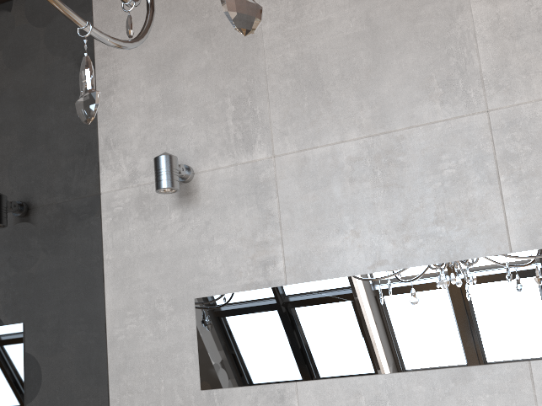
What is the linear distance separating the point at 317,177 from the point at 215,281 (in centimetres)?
61

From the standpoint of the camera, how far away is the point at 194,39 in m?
3.38

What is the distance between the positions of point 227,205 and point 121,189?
55 cm

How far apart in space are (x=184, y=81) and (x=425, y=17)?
3.56 feet

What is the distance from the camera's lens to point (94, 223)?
3.34m

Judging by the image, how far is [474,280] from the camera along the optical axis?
2708 mm

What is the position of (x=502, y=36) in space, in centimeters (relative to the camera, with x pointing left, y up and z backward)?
(-87, 63, -284)

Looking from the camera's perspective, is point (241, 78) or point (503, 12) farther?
point (241, 78)

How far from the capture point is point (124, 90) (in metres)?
3.48

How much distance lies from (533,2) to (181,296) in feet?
5.94

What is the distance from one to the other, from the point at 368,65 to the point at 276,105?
416 millimetres

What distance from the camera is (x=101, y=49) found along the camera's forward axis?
3574 mm

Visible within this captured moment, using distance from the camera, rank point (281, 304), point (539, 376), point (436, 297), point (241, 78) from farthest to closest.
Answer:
point (241, 78), point (281, 304), point (436, 297), point (539, 376)

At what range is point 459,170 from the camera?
281cm

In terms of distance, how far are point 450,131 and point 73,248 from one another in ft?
5.31

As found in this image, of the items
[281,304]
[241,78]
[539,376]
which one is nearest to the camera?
[539,376]

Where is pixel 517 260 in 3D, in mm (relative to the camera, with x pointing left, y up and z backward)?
(-872, -205, -2665)

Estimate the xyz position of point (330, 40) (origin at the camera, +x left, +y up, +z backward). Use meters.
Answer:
(-0.25, 0.67, -3.12)

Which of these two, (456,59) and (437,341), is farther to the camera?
(456,59)

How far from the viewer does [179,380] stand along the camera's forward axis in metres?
3.09

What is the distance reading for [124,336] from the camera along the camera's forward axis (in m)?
3.23

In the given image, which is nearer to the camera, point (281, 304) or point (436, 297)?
point (436, 297)

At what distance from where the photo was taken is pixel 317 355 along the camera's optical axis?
9.45ft
